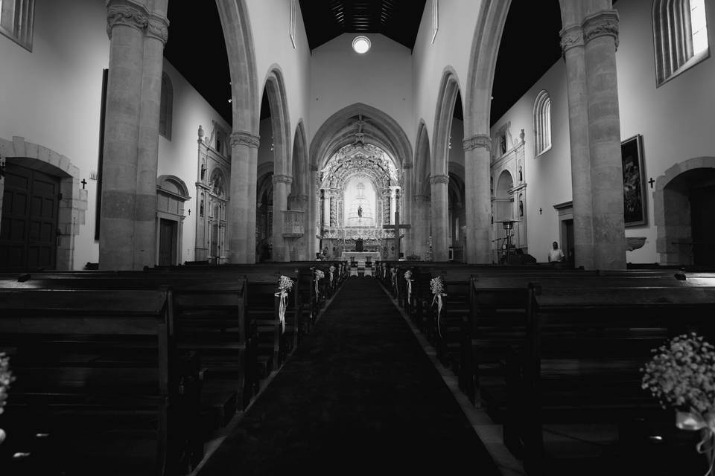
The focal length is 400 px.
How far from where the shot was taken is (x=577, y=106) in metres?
6.00

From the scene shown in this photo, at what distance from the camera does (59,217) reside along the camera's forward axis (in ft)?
28.0

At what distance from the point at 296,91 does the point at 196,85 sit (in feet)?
12.6

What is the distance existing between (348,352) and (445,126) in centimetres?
1189

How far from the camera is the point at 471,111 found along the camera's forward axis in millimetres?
10539

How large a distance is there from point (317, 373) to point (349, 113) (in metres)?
18.4

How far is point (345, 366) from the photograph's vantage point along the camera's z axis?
13.2 feet

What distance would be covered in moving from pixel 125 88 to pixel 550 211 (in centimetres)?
1318

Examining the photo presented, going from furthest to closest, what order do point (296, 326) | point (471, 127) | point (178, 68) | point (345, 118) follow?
point (345, 118), point (178, 68), point (471, 127), point (296, 326)

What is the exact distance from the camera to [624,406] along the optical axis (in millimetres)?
1915

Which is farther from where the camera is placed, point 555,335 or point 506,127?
point 506,127

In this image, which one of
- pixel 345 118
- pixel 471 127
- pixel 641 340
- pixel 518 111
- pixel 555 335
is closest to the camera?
pixel 641 340

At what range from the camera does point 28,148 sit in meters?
7.43

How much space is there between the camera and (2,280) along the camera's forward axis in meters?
2.55

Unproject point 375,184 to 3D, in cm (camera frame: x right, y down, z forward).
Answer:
(144, -419, 3116)

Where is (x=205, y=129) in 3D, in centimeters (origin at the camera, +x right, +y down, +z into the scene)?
(-609, -434, 1584)

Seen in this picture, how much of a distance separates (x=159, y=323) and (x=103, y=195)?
171 inches

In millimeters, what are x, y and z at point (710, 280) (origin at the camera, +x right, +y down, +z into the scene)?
(2412, 293, 2709)

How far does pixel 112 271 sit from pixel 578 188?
6409mm

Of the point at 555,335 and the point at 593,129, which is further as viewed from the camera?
the point at 593,129

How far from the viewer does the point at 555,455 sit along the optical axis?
1977 mm

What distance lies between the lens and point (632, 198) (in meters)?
9.86

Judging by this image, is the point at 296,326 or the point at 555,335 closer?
the point at 555,335
